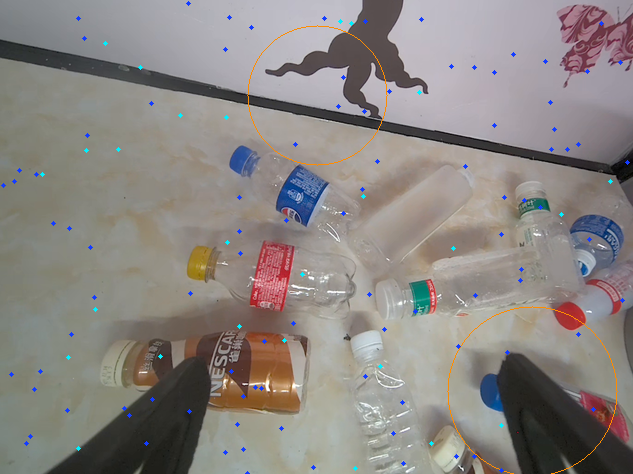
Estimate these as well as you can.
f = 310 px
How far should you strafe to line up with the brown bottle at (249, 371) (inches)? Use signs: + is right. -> -3.1
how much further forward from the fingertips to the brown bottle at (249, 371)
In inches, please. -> 4.0
